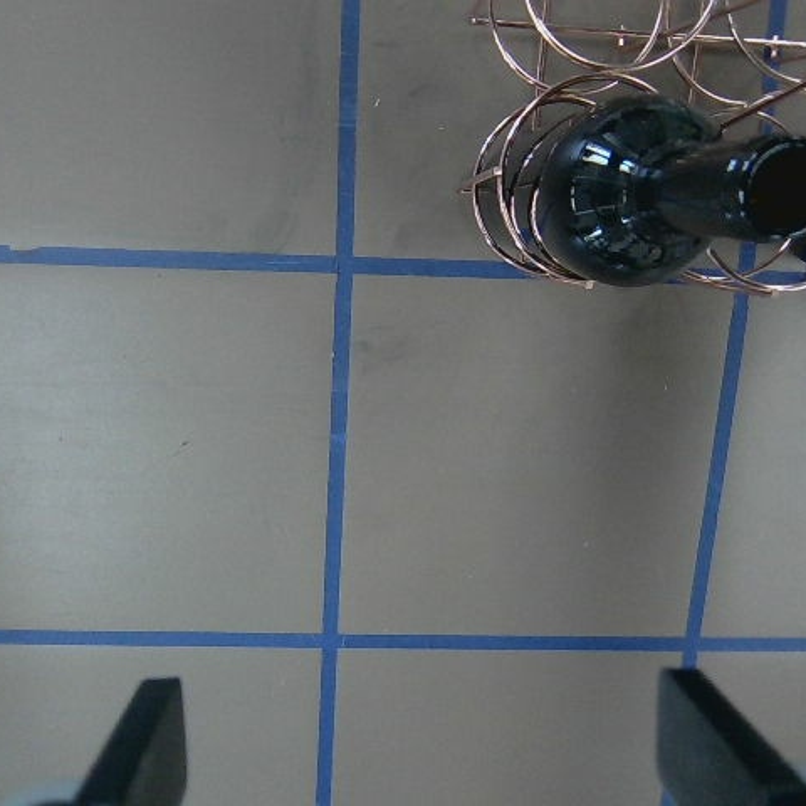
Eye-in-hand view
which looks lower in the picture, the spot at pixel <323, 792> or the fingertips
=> the spot at pixel <323, 792>
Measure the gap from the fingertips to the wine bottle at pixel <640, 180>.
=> about 19.1 cm
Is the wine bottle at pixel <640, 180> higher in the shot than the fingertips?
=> yes
